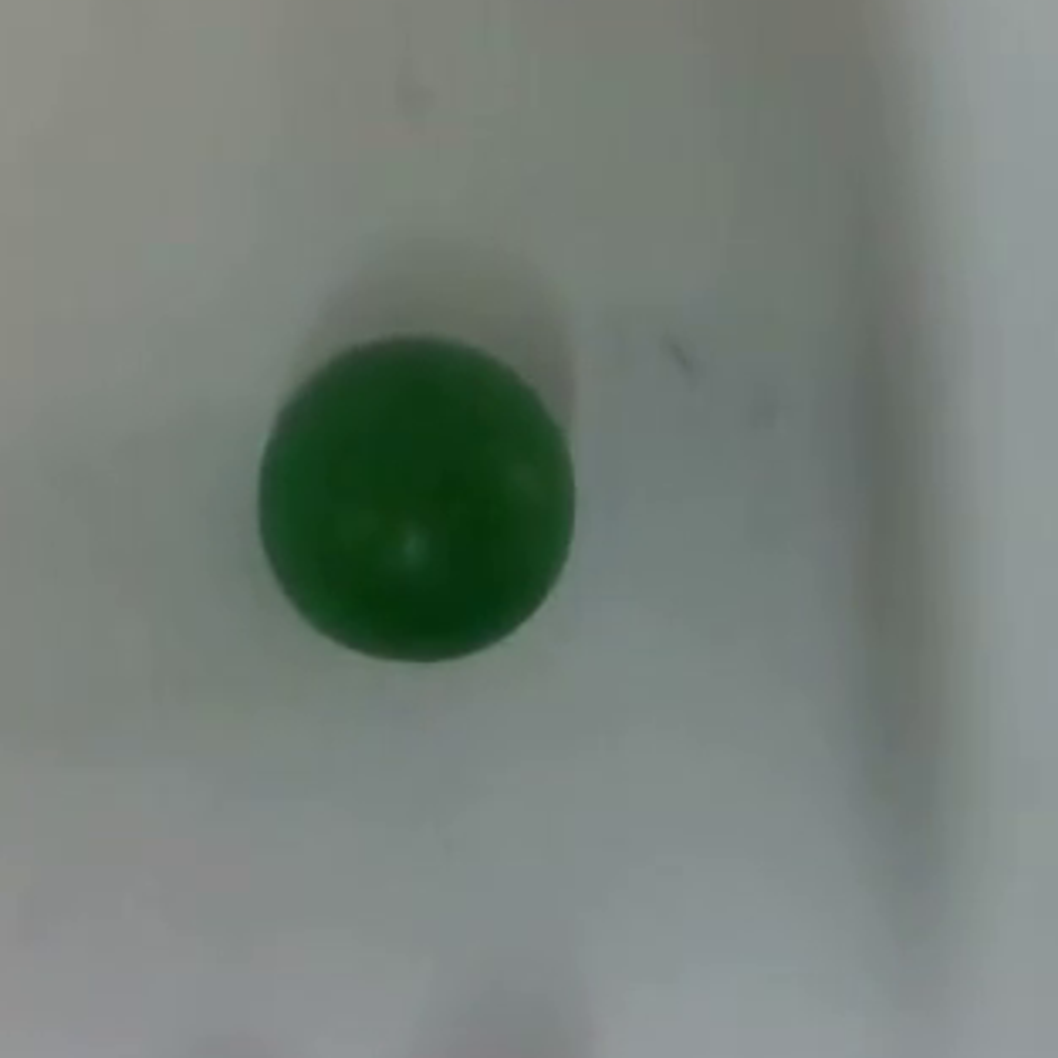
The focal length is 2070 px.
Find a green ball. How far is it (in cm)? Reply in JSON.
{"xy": [414, 474], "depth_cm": 27.3}
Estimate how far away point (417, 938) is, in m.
0.316
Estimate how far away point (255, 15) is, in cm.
29.6
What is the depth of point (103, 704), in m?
0.292
